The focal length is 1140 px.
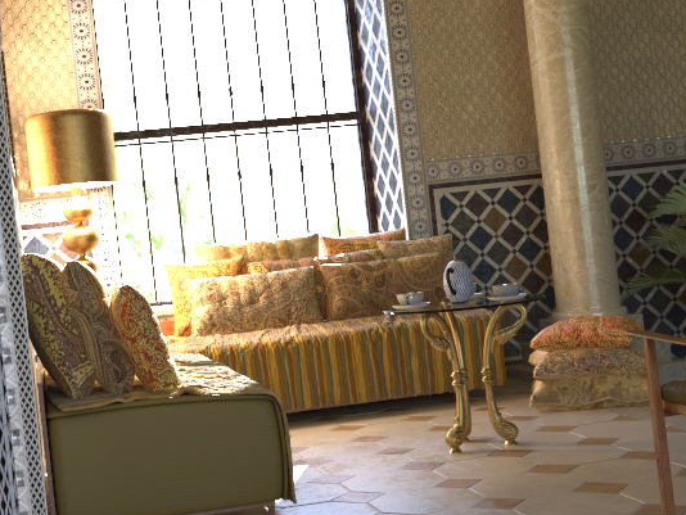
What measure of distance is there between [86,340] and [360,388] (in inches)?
154

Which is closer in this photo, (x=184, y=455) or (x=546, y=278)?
(x=184, y=455)

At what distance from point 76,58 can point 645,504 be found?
21.9 ft

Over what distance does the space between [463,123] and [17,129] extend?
429 cm

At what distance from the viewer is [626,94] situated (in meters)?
11.8

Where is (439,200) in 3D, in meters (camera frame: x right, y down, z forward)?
(0.93, -0.55, 11.22)

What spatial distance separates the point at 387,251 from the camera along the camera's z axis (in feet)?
34.9

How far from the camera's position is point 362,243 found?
10818mm

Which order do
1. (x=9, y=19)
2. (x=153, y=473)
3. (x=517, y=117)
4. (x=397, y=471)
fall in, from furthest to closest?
(x=517, y=117) → (x=9, y=19) → (x=397, y=471) → (x=153, y=473)

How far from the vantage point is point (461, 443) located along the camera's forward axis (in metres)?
7.70

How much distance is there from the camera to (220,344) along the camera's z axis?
9.39 metres

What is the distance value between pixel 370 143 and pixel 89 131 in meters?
3.63

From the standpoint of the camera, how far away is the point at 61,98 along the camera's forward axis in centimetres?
1028

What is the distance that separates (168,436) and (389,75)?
19.9 feet

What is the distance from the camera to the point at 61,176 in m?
9.17

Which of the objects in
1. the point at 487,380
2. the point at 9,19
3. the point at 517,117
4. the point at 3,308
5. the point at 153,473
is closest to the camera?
the point at 3,308

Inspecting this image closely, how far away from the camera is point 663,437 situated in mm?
5443

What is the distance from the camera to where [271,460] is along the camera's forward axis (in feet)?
19.8

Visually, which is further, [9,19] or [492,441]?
[9,19]

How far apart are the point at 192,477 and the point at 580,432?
10.5 ft

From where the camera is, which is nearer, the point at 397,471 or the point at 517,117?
the point at 397,471

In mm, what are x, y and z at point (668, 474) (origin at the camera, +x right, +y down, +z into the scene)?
(1496, 1004, 5448)

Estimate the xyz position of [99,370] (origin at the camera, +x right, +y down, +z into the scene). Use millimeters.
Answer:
(-1309, 610, 6033)
